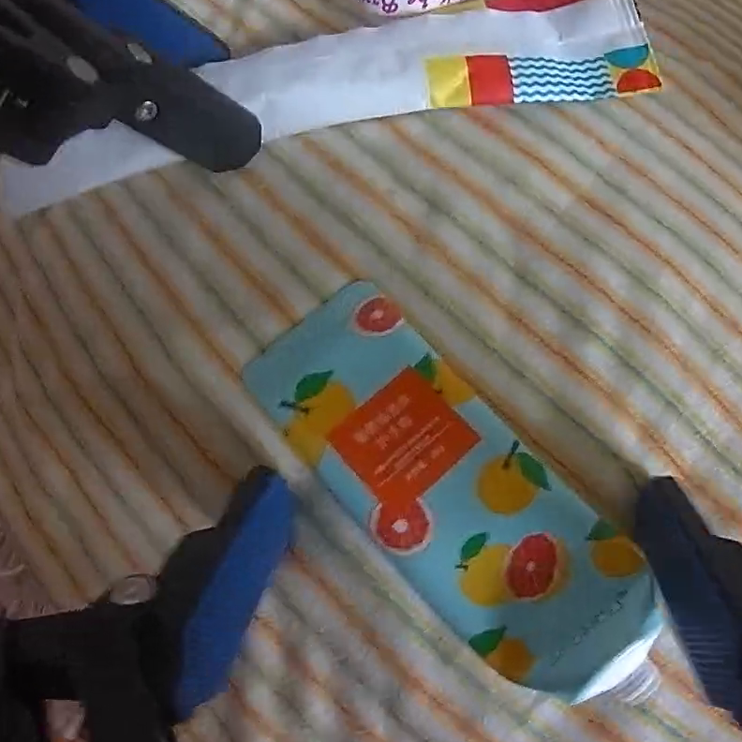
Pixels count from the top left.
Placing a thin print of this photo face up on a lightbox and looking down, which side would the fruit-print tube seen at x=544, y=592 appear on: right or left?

right

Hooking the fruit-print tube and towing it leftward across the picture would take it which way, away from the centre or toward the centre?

toward the centre

